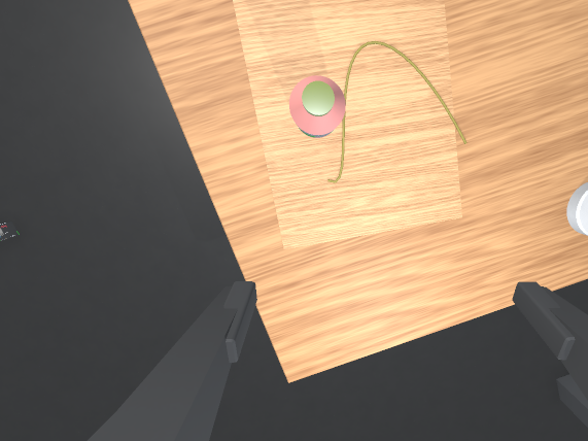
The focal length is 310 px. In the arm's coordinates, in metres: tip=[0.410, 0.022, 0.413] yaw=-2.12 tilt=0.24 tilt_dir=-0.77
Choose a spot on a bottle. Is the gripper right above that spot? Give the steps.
Bottle: pixel (317, 105)
Going straight down, the gripper lands at: (329, 179)
Error right in the picture ≈ -0.019 m
Error up in the picture ≈ 0.083 m
Picture right, in the arm's axes = (cos(yaw), sin(yaw)) = (cos(-2.12), sin(-2.12)) = (-0.522, -0.853)
Picture up, in the arm's axes = (-sin(yaw), cos(yaw)) = (0.853, -0.522)
Move = error right * picture right + error up * picture up = -0.019 * (-0.522, -0.853) + 0.083 * (0.853, -0.522) = (0.081, -0.027) m
Target = tip + move = (0.410, 0.022) + (0.081, -0.027) = (0.491, -0.005) m
Length of the move = sqrt(0.081^2 + (-0.027)^2) = 0.085 m
Lined up (within 0.02 m)? 0.085 >= 0.02, so no
